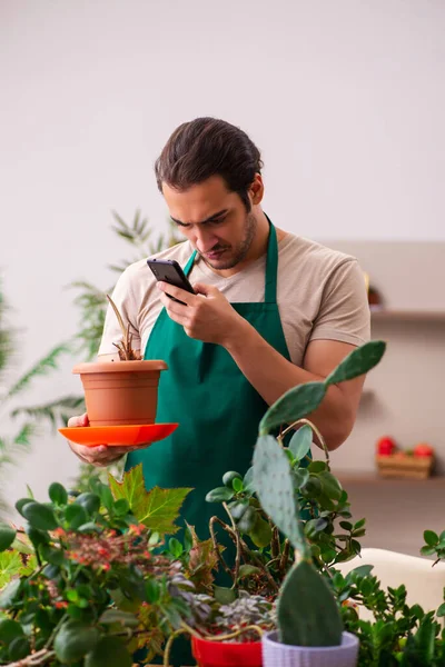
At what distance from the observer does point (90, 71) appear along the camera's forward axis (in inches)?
181

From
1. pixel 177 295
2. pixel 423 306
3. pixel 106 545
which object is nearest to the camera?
pixel 106 545

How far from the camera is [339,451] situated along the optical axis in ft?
13.9

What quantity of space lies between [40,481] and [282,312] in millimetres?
3079

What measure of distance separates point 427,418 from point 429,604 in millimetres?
2263

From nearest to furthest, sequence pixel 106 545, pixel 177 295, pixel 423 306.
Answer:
pixel 106 545
pixel 177 295
pixel 423 306

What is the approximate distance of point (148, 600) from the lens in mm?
836

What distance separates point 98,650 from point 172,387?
3.48 ft

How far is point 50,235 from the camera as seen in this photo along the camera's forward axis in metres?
4.62

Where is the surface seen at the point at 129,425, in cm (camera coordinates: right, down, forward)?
(-16, 16, 154)

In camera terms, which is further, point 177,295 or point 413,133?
point 413,133

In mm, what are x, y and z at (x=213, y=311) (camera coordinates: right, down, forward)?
(-17, -40, 1582)

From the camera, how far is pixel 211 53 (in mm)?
4508

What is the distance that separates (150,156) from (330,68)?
1.03 meters

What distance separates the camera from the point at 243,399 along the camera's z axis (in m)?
1.77

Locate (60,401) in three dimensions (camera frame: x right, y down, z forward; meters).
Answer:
(-0.82, 0.35, 4.41)

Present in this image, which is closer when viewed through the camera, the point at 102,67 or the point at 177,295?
the point at 177,295

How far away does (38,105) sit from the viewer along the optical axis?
463cm

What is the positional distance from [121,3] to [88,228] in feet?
3.92

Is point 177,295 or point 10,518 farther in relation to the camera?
point 10,518

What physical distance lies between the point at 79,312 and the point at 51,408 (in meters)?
0.52

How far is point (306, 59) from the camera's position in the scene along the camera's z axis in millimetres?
4418

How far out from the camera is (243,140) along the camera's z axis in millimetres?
1745
